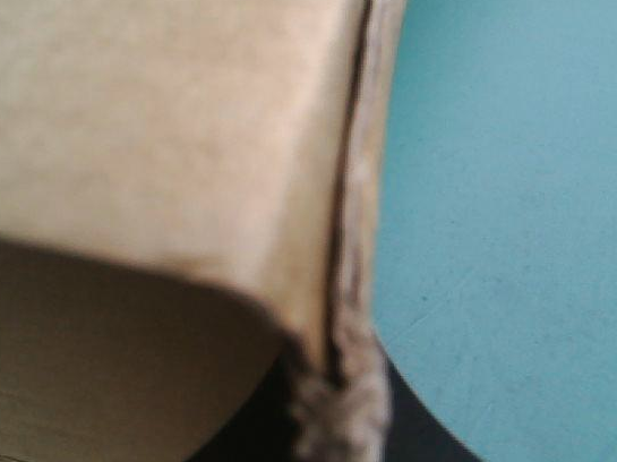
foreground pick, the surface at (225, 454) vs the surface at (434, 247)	the surface at (225, 454)
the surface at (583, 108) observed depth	11.0 in
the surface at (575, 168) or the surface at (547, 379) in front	the surface at (547, 379)
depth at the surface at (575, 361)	8.9 in
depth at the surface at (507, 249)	9.8 in
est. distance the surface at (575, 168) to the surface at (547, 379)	4.1 in
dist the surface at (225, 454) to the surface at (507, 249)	7.9 in
